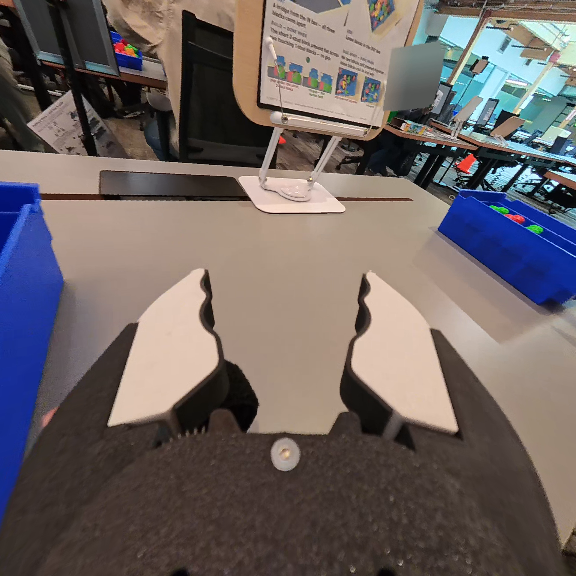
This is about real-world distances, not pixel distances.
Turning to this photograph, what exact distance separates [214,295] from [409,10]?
575 millimetres

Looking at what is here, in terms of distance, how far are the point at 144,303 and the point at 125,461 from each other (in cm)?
25.3

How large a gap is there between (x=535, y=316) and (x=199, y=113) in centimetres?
125.2

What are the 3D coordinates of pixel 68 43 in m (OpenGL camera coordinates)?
(-0.681, 0.759, -0.751)

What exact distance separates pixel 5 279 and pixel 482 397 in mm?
241

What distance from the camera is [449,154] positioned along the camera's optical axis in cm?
267.8

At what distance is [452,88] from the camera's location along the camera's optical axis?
9.355 feet

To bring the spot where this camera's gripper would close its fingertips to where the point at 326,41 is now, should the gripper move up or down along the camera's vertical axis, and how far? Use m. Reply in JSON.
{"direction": "up", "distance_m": 0.370}

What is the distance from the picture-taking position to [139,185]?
0.44 m

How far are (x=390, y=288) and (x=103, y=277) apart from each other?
31.4cm

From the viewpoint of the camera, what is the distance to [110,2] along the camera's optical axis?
2.976 feet

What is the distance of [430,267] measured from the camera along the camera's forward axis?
1.566 feet

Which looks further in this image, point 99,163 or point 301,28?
point 99,163

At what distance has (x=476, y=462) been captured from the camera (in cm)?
5.2

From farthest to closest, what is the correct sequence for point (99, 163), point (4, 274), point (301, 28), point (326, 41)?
point (99, 163) → point (326, 41) → point (301, 28) → point (4, 274)

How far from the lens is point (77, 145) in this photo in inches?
48.64

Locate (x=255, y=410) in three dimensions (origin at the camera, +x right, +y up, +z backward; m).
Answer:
(-0.029, -0.109, -0.213)

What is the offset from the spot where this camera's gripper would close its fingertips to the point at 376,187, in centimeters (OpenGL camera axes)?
(27.7, 30.3, -61.1)

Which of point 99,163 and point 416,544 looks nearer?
point 416,544

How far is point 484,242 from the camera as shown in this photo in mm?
531

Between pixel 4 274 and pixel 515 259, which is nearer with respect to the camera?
pixel 4 274

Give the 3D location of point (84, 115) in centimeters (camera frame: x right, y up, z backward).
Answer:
(-72.0, 61.0, -85.6)

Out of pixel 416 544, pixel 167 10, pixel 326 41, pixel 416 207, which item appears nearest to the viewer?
pixel 416 544

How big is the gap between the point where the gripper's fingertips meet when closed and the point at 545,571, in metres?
0.13

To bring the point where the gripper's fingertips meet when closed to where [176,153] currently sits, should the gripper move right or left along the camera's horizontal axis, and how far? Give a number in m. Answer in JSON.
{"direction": "left", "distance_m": 0.531}

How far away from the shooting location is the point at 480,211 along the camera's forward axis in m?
0.53

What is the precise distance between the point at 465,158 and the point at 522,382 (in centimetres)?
630.4
